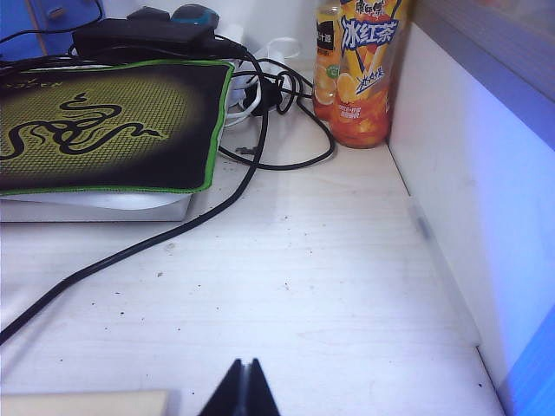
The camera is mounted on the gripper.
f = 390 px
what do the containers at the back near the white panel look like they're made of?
clear plastic
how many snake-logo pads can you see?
just one
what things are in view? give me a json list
["mouse pad", "drink bottles", "black cables", "black box", "white table", "white panel", "gripper tip"]
distance camera the point at [382, 268]
Measured from the camera, the point at [382, 268] is 29.6 cm away.
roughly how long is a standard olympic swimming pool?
50 metres
Taking depth into account, what's the distance between the orange juice bottles @ [364, 69] and the mouse mat @ [104, 131]?
The orange juice bottles @ [364, 69] and the mouse mat @ [104, 131] are 24.7 cm apart.
